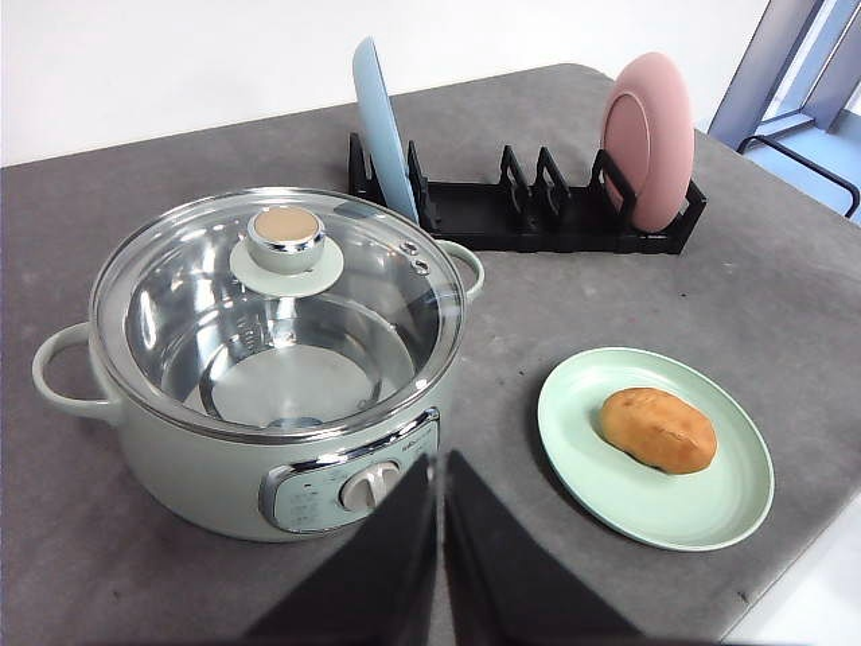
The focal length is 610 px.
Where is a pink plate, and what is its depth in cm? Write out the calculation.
Location: (650, 141)
Opposite edges: (647, 53), (647, 232)
Size in pixels = 232 - 53 = 179 px
Actual size: about 19.4 cm
Distance = focal length * actual size / size in pixels = 610 * 19.4 / 179 = 66.1 cm
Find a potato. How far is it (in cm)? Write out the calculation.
Location: (658, 428)
Opposite edges: (642, 463), (676, 396)
Size in pixels = sqrt((676 - 642)^2 + (463 - 396)^2) = 75 px
Actual size: about 6.4 cm
Distance = focal length * actual size / size in pixels = 610 * 6.4 / 75 = 52.1 cm
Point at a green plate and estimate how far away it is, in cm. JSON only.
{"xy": [632, 491], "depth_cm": 50.7}
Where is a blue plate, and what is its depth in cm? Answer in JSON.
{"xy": [380, 127], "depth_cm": 56.5}
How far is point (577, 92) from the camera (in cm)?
107.7
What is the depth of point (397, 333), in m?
0.526
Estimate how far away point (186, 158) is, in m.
0.756
